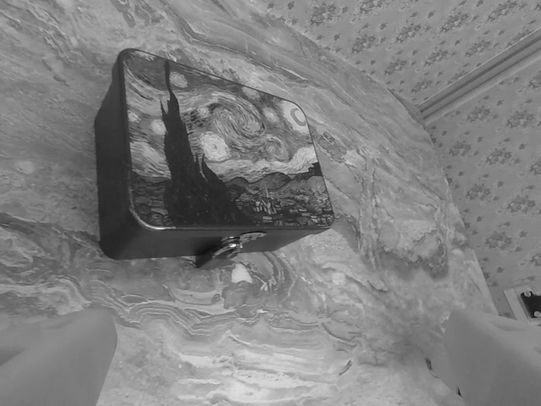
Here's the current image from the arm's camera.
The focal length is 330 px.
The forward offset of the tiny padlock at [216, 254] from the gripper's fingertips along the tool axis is 5.7 in.
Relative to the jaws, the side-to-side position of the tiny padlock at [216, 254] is 1.9 in left.
